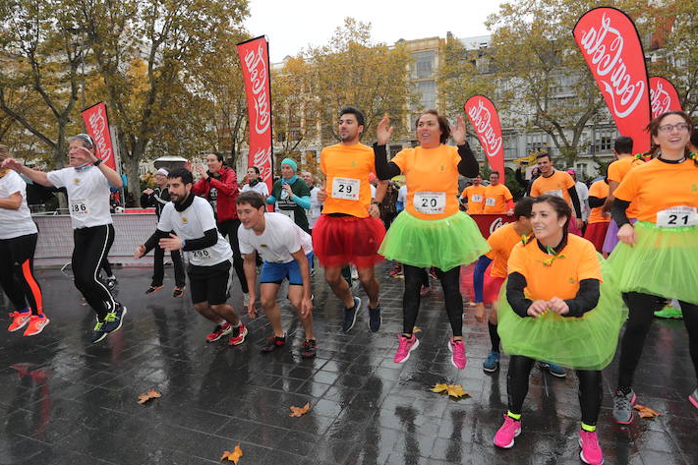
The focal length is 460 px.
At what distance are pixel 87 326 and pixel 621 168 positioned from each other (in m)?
6.33

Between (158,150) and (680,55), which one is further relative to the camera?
(158,150)

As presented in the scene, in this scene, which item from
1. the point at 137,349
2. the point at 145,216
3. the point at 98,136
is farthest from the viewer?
the point at 98,136

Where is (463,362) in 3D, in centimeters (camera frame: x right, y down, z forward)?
(96, 108, 387)

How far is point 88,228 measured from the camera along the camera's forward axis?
4930 millimetres

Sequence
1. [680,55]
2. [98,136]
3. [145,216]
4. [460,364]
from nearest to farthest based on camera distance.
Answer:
[460,364] < [145,216] < [98,136] < [680,55]

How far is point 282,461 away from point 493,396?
5.43ft

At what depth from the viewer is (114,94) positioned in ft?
57.9

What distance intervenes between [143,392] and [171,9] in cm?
1666

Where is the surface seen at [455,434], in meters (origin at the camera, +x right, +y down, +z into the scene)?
(0.69, 1.30, 3.01)

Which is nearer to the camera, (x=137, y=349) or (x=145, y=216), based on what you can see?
(x=137, y=349)

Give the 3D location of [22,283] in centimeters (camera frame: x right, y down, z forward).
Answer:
(-386, 59, 547)

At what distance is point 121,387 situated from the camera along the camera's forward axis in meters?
3.90

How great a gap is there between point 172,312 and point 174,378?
2.45m

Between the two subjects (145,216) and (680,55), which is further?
(680,55)

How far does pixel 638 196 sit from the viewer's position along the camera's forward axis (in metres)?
3.11

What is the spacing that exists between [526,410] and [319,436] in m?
1.48

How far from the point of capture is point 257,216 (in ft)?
13.7

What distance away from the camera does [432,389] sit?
12.0 feet

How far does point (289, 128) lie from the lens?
1220 inches

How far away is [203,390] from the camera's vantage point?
3.81 m

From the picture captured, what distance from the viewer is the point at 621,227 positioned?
123 inches

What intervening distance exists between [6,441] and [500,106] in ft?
90.8
